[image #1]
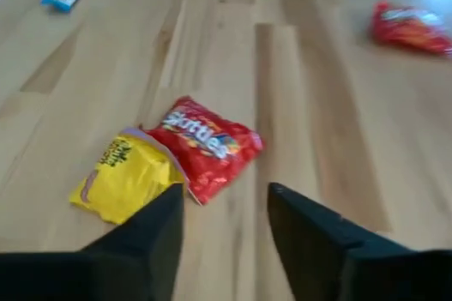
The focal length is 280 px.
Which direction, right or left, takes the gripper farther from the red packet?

left

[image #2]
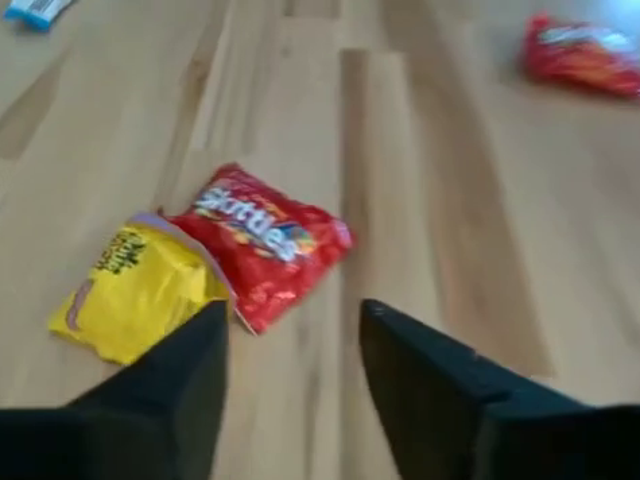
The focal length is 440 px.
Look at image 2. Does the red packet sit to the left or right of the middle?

right

